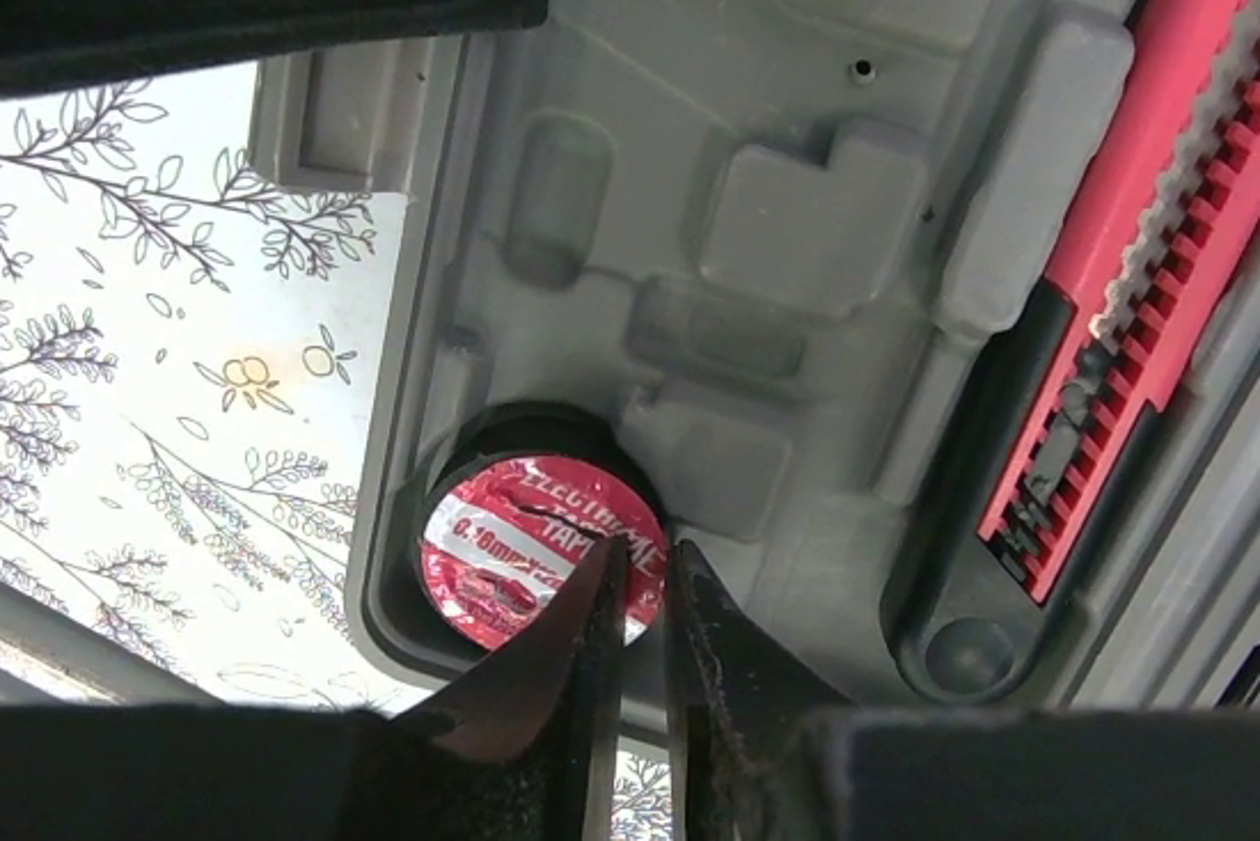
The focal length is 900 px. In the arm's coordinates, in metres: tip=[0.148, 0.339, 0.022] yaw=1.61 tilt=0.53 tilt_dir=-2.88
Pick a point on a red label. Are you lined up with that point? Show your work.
Red label: at (512, 530)
Where the gripper would land: (647, 554)
Error right in the image ≈ -0.020 m
Error up in the image ≈ 0.008 m
Image right, in the arm's axes = (cos(yaw), sin(yaw)) = (cos(1.61), sin(1.61)) = (-0.039, 0.999)
Image up, in the arm's axes = (-sin(yaw), cos(yaw)) = (-0.999, -0.039)
Move = error right × image right + error up × image up = -0.020 × (-0.039, 0.999) + 0.008 × (-0.999, -0.039) = (-0.007, -0.020) m
Target = tip + move = (0.148, 0.339) + (-0.007, -0.020) = (0.141, 0.319) m
Distance to move = √((-0.007)² + (-0.020)²) = 0.021 m
Lined up (within 0.02 m)? 0.021 ≥ 0.02, so no
